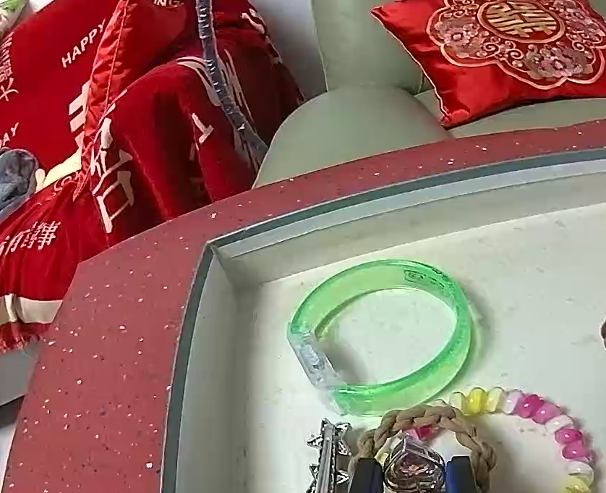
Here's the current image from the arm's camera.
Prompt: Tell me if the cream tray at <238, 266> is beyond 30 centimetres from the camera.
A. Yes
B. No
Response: B

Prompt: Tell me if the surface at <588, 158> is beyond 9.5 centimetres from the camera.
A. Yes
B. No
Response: A

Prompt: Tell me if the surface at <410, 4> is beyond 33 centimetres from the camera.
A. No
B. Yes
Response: B

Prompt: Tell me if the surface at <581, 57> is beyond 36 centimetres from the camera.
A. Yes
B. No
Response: A

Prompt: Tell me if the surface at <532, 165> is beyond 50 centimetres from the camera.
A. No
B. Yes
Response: A

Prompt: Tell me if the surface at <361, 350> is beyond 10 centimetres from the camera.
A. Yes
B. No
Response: A

